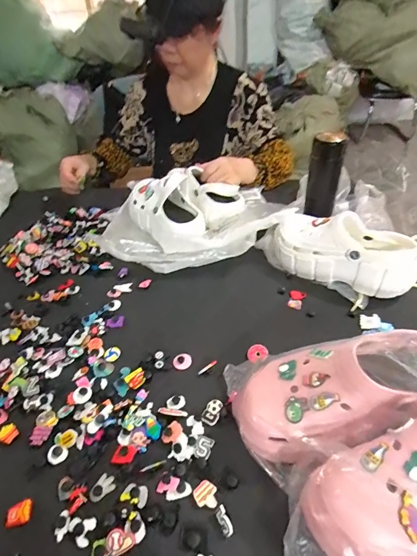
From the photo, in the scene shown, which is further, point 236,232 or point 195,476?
point 236,232

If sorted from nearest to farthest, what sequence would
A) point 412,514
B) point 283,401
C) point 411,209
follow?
point 412,514
point 283,401
point 411,209

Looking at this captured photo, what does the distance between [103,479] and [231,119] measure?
921mm

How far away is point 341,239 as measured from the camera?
21.59 inches

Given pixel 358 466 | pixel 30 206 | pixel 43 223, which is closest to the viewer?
pixel 358 466

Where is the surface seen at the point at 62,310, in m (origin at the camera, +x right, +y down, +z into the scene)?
(-0.262, 0.059, 0.595)

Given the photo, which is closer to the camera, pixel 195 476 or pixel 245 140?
pixel 195 476

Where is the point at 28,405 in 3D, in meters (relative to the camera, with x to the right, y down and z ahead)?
(-0.250, 0.177, 0.460)

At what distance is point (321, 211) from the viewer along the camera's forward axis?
0.713m

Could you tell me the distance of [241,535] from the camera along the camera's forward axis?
333 mm

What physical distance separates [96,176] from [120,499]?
2.816 feet

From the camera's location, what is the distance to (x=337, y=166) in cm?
64.8

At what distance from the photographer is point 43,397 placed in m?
0.471

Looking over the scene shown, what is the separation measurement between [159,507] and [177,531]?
0.097ft

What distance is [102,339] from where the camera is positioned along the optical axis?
0.542 meters

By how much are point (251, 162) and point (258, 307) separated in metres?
0.397

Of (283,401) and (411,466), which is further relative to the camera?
(283,401)

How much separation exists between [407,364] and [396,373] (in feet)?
0.055

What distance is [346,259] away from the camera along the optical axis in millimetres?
550

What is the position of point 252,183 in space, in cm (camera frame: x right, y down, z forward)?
(11.1, -23.7, 83.4)

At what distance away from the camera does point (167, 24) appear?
2.513 feet

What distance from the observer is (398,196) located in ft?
7.721

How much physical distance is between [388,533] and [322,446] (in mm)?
95
